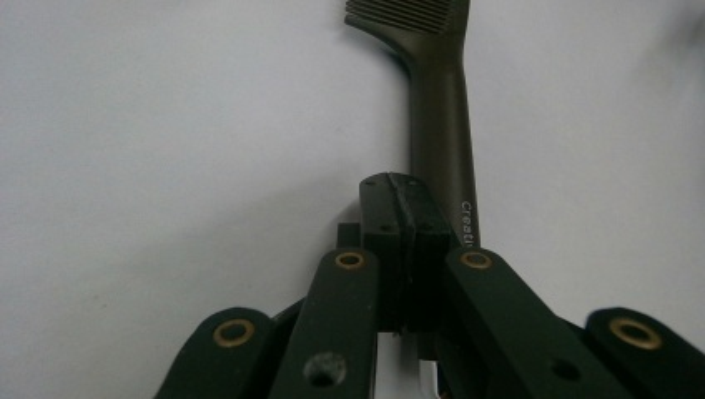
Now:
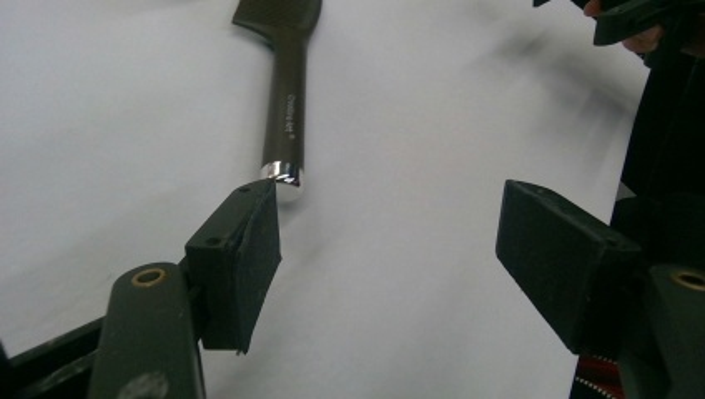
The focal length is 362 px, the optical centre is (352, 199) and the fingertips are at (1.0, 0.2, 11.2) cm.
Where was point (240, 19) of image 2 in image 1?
[355, 16]
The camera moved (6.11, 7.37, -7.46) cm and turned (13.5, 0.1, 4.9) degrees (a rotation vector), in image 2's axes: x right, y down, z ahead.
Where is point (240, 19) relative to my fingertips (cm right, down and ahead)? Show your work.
Match in image 1: (355, 16)
Lens distortion: small
Corrected for the turn = (355, 16) rotated by (-13.5, -0.1, -4.9) degrees = (343, 114)
Shift in x = 343 − 240 = 103 px
Pixels from centre = 343 − 352 = -9 px
Depth = (focal length × move right − pixels from centre × move ahead) / shift = (362 × 6.11 − (-9) × (-7.46)) / 103 = (2211.82 − 67.14) / 103 = 2144.68 / 103 = 20.8 cm
Right of the camera ≈ -6.5 cm
Down from the camera ≈ -10.5 cm
From the fingertips = (right, down, depth) − fingertips = (-6.5, -10.5, 20.8) − (1.0, 0.2, 11.2) = (-7.5, -10.7, 9.6) cm
Would the fingertips close on that exact spot? no
